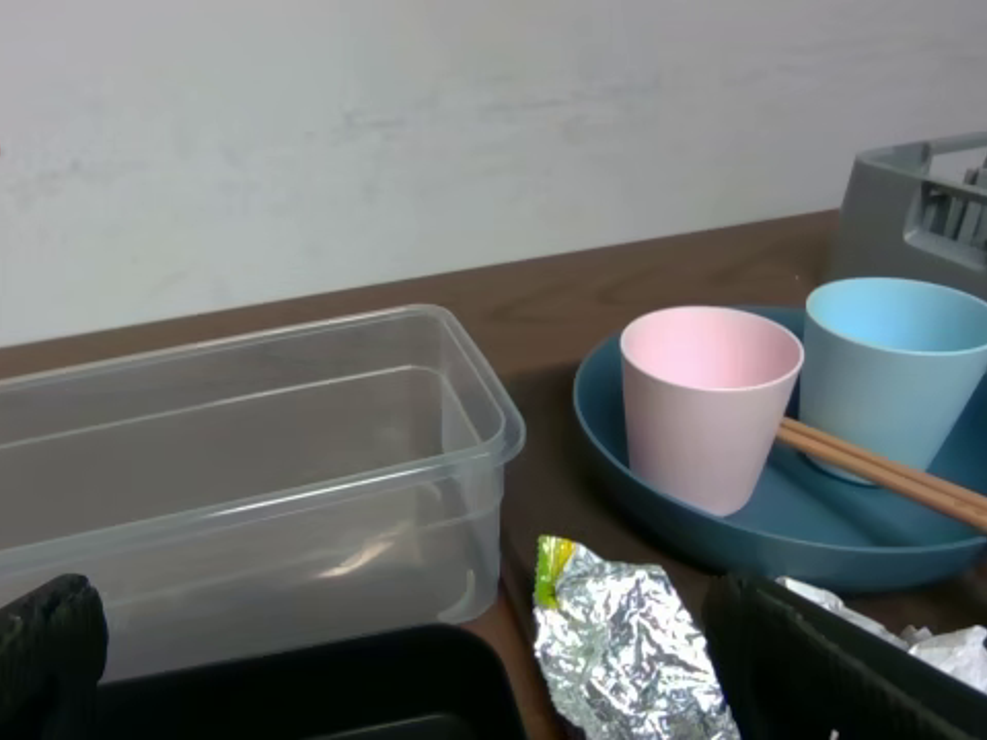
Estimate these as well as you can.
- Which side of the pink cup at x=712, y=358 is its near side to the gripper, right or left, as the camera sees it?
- Left.
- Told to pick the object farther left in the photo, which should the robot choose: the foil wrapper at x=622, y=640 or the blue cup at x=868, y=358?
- The foil wrapper.
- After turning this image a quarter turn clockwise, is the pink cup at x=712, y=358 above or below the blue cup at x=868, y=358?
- Above.
